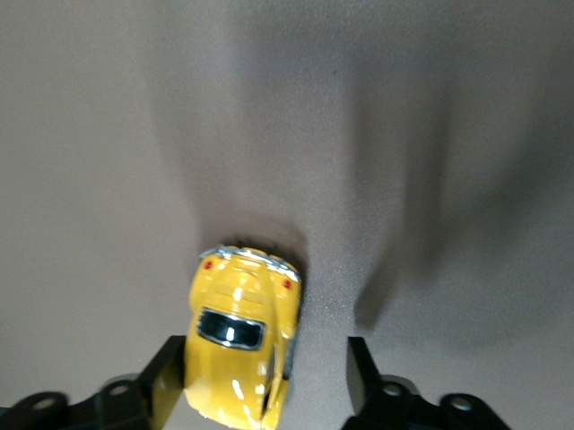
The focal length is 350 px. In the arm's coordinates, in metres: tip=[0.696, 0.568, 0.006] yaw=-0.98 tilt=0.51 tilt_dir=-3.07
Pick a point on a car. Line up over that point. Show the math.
Car: at (246, 288)
Going straight down, the gripper lands at: (267, 350)
Offset right in the picture ≈ -0.004 m
Offset up in the picture ≈ 0.046 m
Picture right, in the arm's axes = (cos(yaw), sin(yaw)) = (cos(-0.98), sin(-0.98)) = (0.557, -0.830)
Picture up, in the arm's axes = (-sin(yaw), cos(yaw)) = (0.830, 0.557)
Move = offset right × picture right + offset up × picture up = -0.004 × (0.557, -0.830) + 0.046 × (0.830, 0.557) = (0.036, 0.029) m
New position = tip + move = (0.696, 0.568) + (0.036, 0.029) = (0.732, 0.597) m
Distance to move = √(0.036² + 0.029²) = 0.046 m
Already lined up (within 0.02 m)? 0.046 ≥ 0.02, so no
